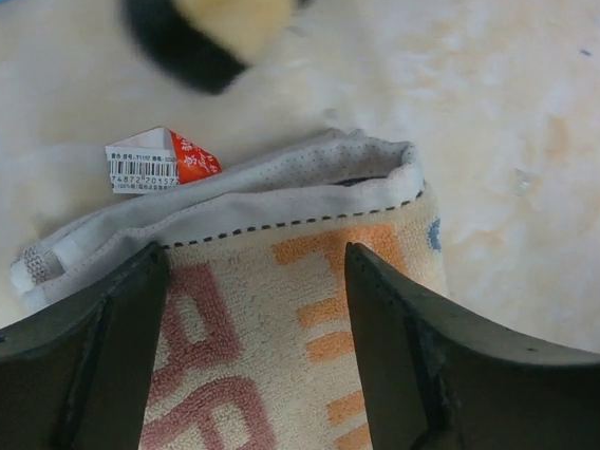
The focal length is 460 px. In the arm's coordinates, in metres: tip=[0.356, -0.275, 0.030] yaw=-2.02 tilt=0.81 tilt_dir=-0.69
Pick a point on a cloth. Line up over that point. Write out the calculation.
Cloth: pixel (255, 386)
Spot straight below the gripper: (254, 255)
Gap right in the image ≈ 0.000 m
Gap up in the image ≈ -0.044 m
Image right, in the arm's axes = (cos(yaw), sin(yaw)) = (cos(-2.02), sin(-2.02)) = (-0.434, -0.901)
Image up, in the arm's axes = (-sin(yaw), cos(yaw)) = (0.901, -0.434)
Move = gap right × image right + gap up × image up = 0.000 × (-0.434, -0.901) + (-0.044) × (0.901, -0.434) = (-0.040, 0.019) m
Target = tip + move = (0.356, -0.275) + (-0.040, 0.019) = (0.316, -0.256) m
Distance to move = √((-0.040)² + 0.019²) = 0.044 m
Lined up before the move (within 0.02 m)? 0.044 ≥ 0.02, so no
